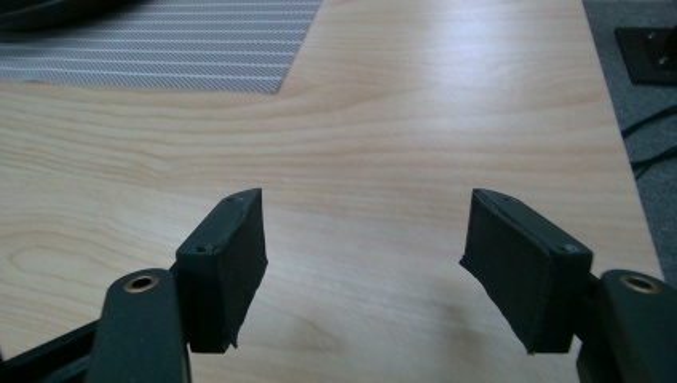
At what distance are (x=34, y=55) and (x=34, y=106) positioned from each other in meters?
0.07

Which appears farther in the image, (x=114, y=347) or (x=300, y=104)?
(x=300, y=104)

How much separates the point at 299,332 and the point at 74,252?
11.2cm

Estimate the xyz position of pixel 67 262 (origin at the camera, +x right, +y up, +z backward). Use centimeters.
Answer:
(-11.9, -3.2, -15.2)

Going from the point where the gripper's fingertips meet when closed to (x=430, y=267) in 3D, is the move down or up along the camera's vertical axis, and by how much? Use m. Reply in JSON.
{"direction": "down", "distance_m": 0.022}

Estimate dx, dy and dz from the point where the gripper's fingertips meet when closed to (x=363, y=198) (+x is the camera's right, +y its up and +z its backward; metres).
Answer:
(0.002, 0.003, -0.040)

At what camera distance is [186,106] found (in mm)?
206

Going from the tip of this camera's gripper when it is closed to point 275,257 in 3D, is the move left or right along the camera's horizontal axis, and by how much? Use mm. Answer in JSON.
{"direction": "left", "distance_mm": 34}

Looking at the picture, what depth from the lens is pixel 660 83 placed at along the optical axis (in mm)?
1104

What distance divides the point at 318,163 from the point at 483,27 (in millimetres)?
140

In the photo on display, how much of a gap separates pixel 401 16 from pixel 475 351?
0.681 feet

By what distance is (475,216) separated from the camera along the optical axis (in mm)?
93

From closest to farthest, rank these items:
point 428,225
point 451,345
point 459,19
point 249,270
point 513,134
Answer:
point 249,270, point 451,345, point 428,225, point 513,134, point 459,19

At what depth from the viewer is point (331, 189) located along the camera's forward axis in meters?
0.16

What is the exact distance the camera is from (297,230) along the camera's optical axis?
0.483 ft

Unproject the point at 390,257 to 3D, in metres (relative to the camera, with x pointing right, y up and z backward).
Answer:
(0.020, -0.026, -0.135)

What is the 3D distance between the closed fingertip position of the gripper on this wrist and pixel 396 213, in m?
0.04

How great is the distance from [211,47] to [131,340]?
0.757 ft

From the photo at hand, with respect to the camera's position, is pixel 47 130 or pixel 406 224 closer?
pixel 406 224

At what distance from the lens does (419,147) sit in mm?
165

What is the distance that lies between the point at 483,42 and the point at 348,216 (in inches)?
5.54

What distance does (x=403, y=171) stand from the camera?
0.16 m

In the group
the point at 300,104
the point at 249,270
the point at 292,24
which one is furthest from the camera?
the point at 292,24

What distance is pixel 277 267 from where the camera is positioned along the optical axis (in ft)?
0.46

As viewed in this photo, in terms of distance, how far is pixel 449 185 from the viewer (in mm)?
151

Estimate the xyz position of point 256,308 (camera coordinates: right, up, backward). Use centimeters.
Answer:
(-3.1, -4.4, -13.0)
